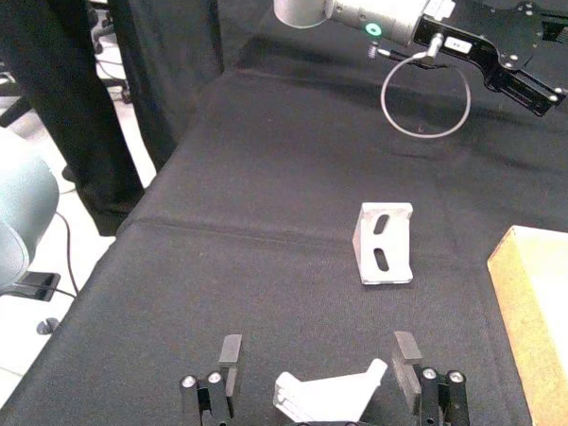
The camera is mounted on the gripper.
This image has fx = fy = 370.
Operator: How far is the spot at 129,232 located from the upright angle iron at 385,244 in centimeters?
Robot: Approximately 18.7cm.
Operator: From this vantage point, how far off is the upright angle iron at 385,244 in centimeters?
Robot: Approximately 27.0cm.
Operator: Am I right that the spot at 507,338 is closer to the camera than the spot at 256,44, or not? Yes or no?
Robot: Yes.
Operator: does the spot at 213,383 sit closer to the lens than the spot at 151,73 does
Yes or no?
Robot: Yes.
